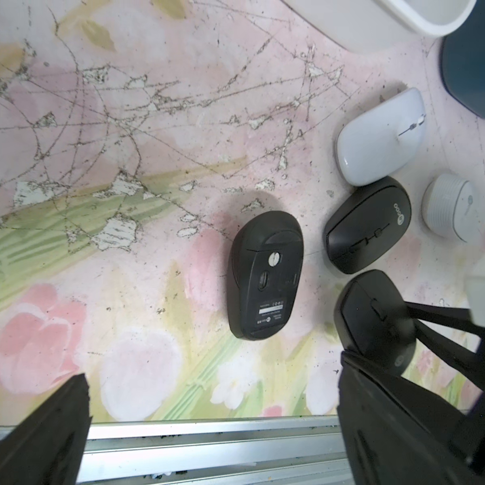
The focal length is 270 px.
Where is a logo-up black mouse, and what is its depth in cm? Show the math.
Location: (368, 224)
Opposite edges: (330, 261), (404, 188)
Size in the image = √((404 − 330)² + (261 − 188)²) = 104 px
Real size ≈ 8.9 cm
Depth = focal length × real size / size in the image = 270 × 8.9 / 104 = 23.1 cm
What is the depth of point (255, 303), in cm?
19.6
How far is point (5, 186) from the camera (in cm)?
15.4
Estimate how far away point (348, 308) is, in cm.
20.3
